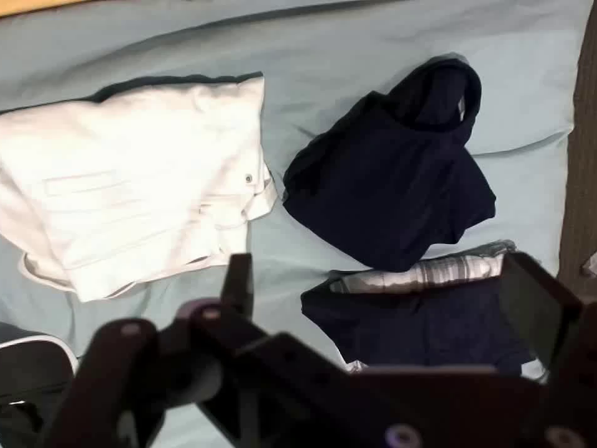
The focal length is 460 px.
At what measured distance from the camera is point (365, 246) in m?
0.522

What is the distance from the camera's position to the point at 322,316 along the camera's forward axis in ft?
1.894

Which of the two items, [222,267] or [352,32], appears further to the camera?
[222,267]

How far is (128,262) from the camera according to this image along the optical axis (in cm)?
45.3

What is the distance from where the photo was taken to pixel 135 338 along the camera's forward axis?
0.103m

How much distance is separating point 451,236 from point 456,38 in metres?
0.223

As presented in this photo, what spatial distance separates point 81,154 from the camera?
41.4 centimetres

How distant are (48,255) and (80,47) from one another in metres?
0.201

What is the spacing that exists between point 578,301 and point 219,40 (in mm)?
392

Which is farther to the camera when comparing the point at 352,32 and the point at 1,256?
the point at 1,256

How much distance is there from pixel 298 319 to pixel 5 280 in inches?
13.89

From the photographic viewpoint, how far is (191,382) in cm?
11.4

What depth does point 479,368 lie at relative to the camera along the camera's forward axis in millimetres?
619

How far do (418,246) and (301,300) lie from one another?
16.8cm

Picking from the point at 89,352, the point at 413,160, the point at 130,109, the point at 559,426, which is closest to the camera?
the point at 559,426

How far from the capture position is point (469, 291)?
573 mm

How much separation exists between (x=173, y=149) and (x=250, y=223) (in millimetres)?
136

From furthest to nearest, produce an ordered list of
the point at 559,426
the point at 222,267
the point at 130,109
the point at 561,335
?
the point at 222,267
the point at 130,109
the point at 561,335
the point at 559,426

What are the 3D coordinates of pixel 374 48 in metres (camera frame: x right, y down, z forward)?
(0.076, -0.174, 0.456)

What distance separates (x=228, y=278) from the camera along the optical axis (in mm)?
136

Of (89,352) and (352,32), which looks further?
(352,32)

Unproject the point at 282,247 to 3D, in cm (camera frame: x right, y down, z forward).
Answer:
(-1.9, 2.9, 55.4)

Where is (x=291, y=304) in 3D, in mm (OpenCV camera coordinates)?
(-10, 106, 597)
